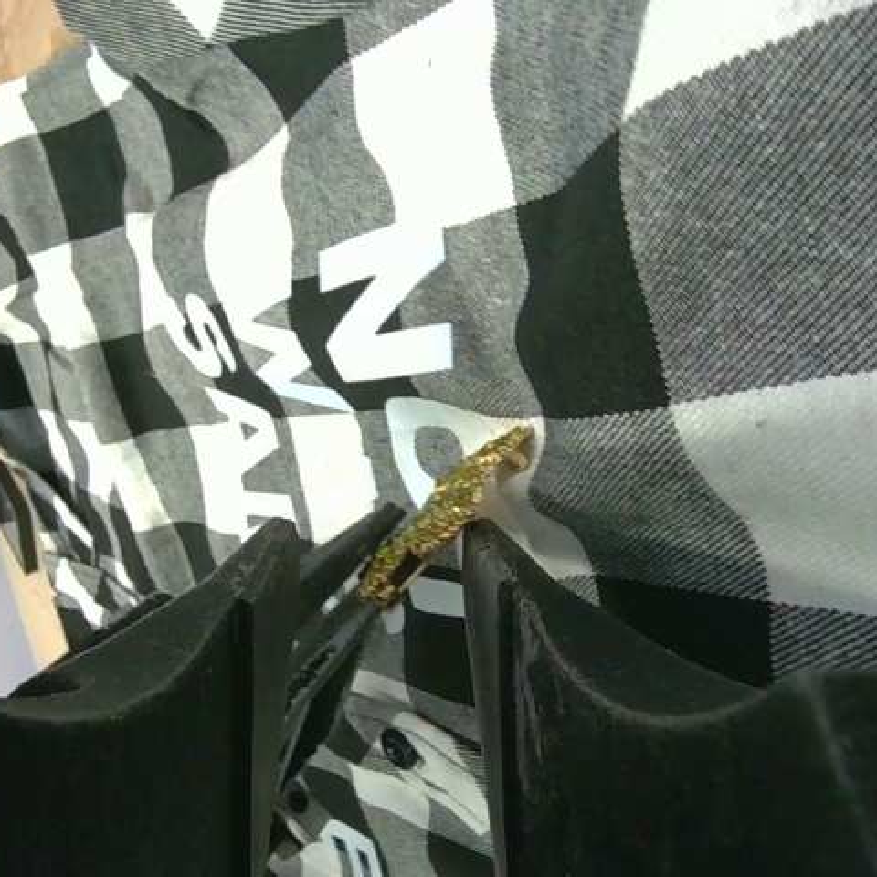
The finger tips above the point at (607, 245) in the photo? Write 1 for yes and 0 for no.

0

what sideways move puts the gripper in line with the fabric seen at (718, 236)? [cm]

4.8 cm to the right

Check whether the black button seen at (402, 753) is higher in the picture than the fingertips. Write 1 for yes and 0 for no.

0

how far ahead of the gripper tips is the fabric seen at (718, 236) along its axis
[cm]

roughly 1.0 cm

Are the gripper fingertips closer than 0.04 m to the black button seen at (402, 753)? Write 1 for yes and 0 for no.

0

